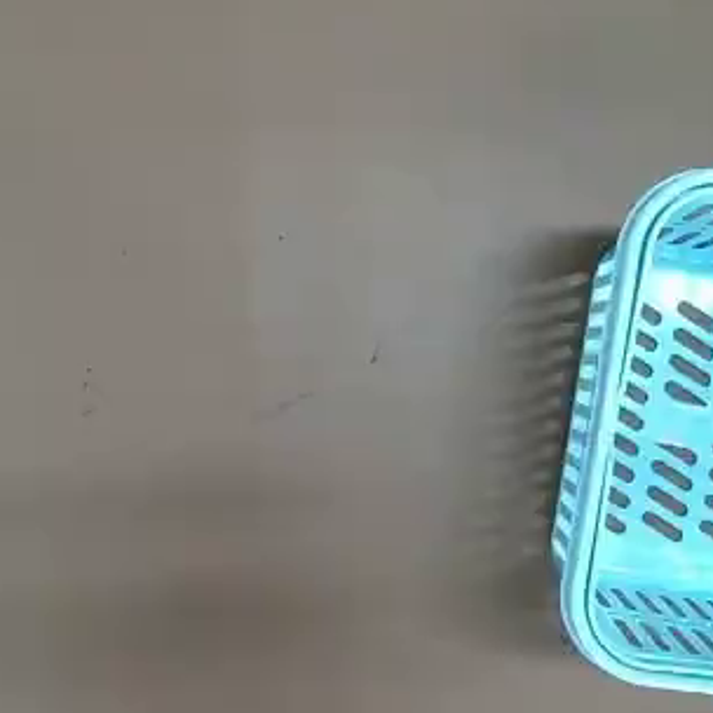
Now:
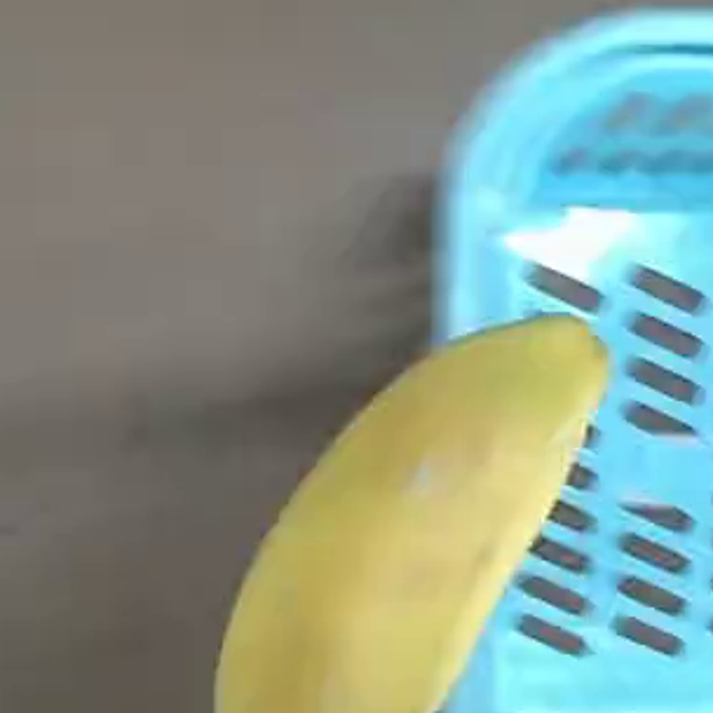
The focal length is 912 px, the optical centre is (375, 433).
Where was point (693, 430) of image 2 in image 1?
[704, 403]
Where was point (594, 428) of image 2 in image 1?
[646, 394]
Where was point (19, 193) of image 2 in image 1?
[328, 205]
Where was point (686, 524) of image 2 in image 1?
[693, 459]
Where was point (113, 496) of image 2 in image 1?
[351, 396]
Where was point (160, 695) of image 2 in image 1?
[357, 527]
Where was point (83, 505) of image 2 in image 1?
[331, 399]
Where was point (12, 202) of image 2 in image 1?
[323, 210]
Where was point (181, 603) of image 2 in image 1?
[381, 470]
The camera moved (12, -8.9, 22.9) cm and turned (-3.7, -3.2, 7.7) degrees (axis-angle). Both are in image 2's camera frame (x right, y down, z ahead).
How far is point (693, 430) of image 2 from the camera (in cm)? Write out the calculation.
Same point in image 1: (704, 403)
Lens distortion: small
With the camera's turn undone = (704, 403) rotated by (3.7, 3.2, -7.7) degrees = (754, 294)
Disparity in y = 294 - 430 = -136 px
Pixels from centre = 294 - 433 = -139 px
Depth = (focal length * move down - pixels from centre * move ahead) / disparity = (912 * (-8.9) - (-139) * 22.9) / (-136) = (-8116.8 - (-3183.1)) / (-136) = -4933.7 / (-136) = 36.3 cm
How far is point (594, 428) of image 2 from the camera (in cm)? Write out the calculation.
Same point in image 1: (646, 394)
Lens distortion: small
With the camera's turn undone = (646, 394) rotated by (3.7, 3.2, -7.7) degrees = (692, 293)
Disparity in y = 293 - 428 = -135 px
Pixels from centre = 293 - 433 = -140 px
Depth = (focal length * move down - pixels from centre * move ahead) / disparity = (912 * (-8.9) - (-140) * 22.9) / (-135) = (-8116.8 - (-3206)) / (-135) = -4910.8 / (-135) = 36.4 cm
